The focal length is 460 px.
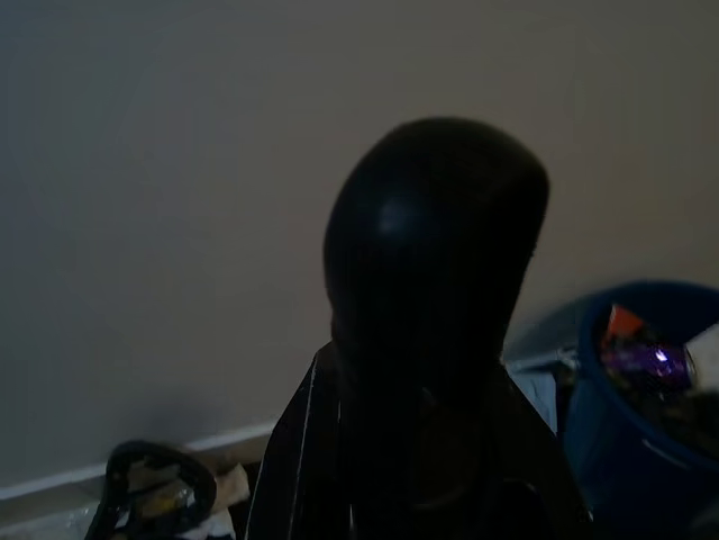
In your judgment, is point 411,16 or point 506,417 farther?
point 411,16

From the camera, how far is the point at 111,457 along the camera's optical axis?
1.929 ft

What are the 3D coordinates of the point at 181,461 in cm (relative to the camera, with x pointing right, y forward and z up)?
(-23.4, 60.2, -26.1)

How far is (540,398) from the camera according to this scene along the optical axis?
64.1 centimetres

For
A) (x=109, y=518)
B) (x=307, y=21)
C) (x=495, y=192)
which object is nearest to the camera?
(x=495, y=192)

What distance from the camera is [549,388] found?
0.641 m

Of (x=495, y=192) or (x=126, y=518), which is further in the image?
(x=126, y=518)

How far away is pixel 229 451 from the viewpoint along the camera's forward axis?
2.085 feet

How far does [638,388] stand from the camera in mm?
498

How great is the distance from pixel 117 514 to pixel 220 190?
49.5cm

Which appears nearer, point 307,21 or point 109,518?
point 307,21

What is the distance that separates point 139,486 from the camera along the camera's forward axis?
2.021ft

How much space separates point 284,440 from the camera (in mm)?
70

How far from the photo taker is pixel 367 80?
35.7 cm

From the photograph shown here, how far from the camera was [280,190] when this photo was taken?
0.400 meters

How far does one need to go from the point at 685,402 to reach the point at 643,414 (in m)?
0.048

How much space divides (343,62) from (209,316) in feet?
0.930

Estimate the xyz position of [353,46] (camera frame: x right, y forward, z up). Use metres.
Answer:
(-0.003, 0.339, 0.164)

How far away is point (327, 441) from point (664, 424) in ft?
1.755

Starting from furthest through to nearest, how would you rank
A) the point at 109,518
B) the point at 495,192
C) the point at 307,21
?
the point at 109,518, the point at 307,21, the point at 495,192

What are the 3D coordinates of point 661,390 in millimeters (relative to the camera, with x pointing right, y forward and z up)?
(332, 492, -137)

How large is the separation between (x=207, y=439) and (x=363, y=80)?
514mm
